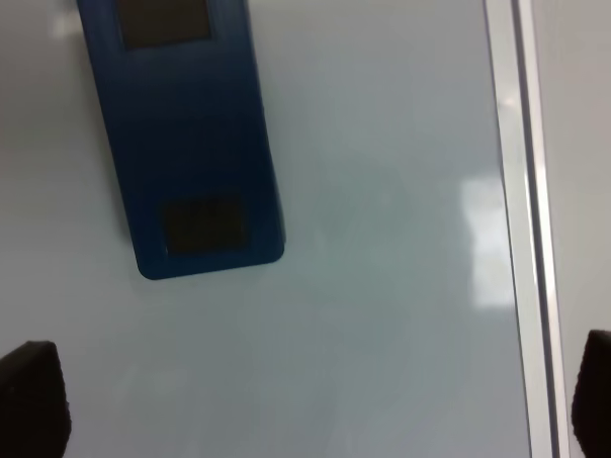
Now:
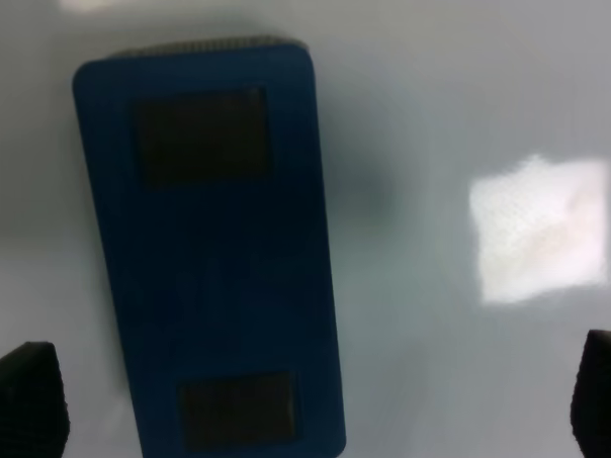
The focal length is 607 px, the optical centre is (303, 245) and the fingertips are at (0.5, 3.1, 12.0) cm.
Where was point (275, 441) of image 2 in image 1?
[234, 246]
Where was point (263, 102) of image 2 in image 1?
out of view
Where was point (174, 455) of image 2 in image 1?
[160, 259]
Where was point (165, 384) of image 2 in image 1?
[151, 205]
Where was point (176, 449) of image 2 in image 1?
[162, 256]
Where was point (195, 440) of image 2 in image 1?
[176, 248]
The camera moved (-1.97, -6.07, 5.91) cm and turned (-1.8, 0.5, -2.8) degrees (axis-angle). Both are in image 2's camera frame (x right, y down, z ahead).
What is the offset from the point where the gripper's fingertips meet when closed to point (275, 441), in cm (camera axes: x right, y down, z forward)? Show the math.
In image 1: (234, 246)
Lens distortion: small
Without the rotation = (234, 246) rotated by (1.8, -0.5, 2.8) degrees = (229, 223)
Shift in y = 223 − 441 = -218 px
Pixels from centre = 223 − 245 = -22 px
Depth = (focal length × move down − pixels from centre × move ahead) / shift = (607 × (-6.07) − (-22) × 5.91) / (-218) = (-3684.49 − (-130.02)) / (-218) = -3554.47 / (-218) = 16.3 cm
Right of the camera = (x − centre x) × depth / focal length = (275 − 303) × 16.3 / 607 = -0.8 cm
Down from the camera = (y − centre y) × depth / focal length = (441 − 245) × 16.3 / 607 = 5.3 cm
Offset = (right, down, depth) − fingertips = (-0.8, 5.3, 16.3) − (0.5, 3.1, 12.0) = (-1.3, 2.2, 4.3) cm
If I closed now, would that point be between the fingertips? no
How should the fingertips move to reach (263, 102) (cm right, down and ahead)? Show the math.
In image 1: out of view, so can't triangulate
Depth ≈ 14.3 cm
Right of the camera = (x − centre x) × depth / focal length = (263 − 303) × 14.3 / 607 = -0.9 cm
Down from the camera = (y − centre y) × depth / focal length = (102 − 245) × 14.3 / 607 = -3.4 cm
Offset = (right, down, depth) − fingertips = (-0.9, -3.4, 14.3) − (0.5, 3.1, 12.0) = (-1.4, -6.5, 2.3) cm
If I closed now, would that point be between the fingertips? no
